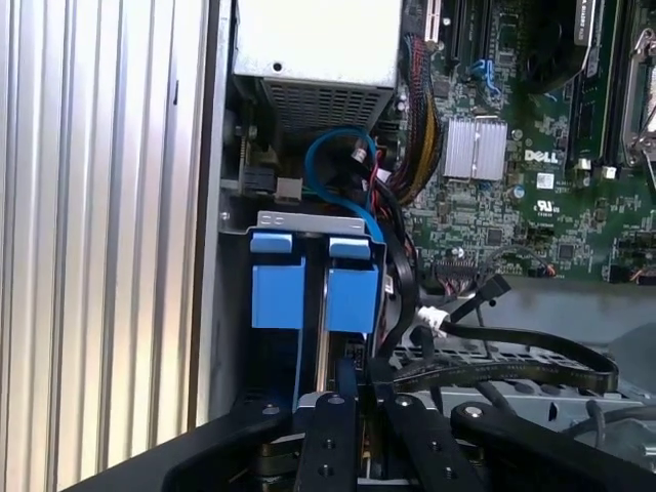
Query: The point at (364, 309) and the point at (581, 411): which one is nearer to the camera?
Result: The point at (364, 309)
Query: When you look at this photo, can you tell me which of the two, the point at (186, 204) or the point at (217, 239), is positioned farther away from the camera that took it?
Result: The point at (186, 204)
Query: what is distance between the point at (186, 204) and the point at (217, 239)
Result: Roughly 176 mm
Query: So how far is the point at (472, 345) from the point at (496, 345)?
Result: Roughly 19 mm
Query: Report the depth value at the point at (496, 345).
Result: Roughly 316 mm
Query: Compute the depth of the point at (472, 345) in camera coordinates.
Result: Roughly 325 mm
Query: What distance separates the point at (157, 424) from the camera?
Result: Roughly 325 mm
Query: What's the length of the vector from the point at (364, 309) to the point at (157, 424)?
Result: Roughly 248 mm
